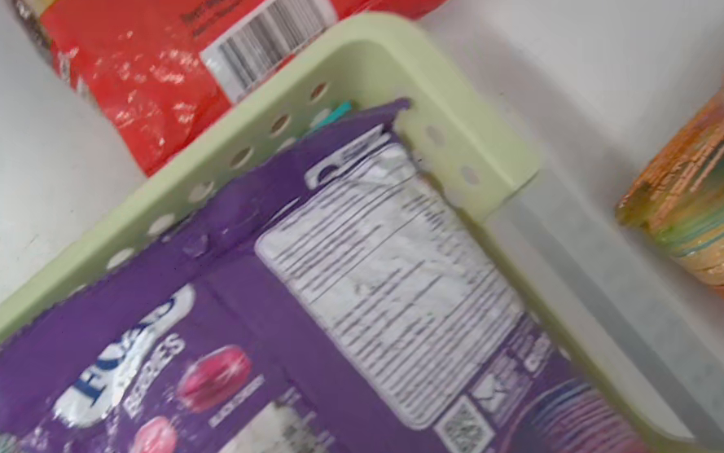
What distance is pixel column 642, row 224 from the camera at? 9.0 inches from the camera.
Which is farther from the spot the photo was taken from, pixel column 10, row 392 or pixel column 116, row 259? Pixel column 116, row 259 is further away.
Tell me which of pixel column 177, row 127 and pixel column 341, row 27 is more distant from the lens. Pixel column 177, row 127, I'd say.
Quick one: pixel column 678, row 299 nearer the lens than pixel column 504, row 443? No
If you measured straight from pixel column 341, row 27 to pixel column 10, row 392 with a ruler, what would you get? Just about 5.0 inches.
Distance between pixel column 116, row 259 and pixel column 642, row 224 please About 7.5 inches apart.
